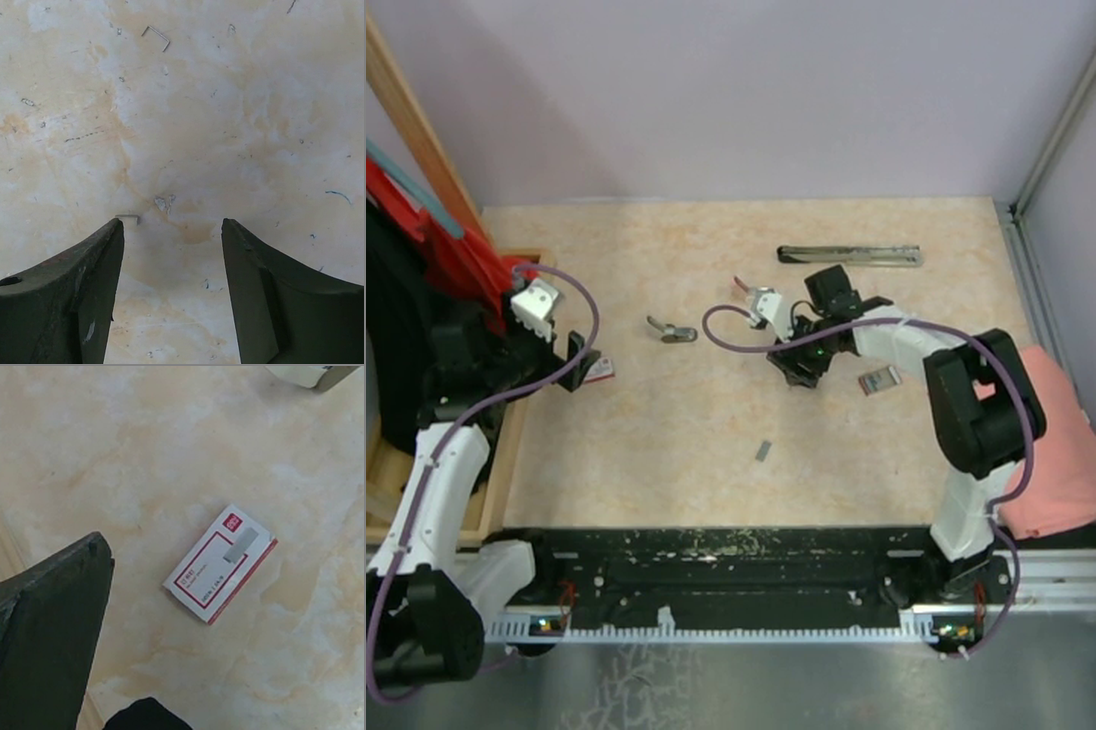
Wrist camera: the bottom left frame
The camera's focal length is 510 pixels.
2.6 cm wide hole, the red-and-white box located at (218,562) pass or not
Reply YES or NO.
NO

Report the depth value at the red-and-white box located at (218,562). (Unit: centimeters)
31.7 cm

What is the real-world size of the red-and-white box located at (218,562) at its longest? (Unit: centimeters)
6.8 cm

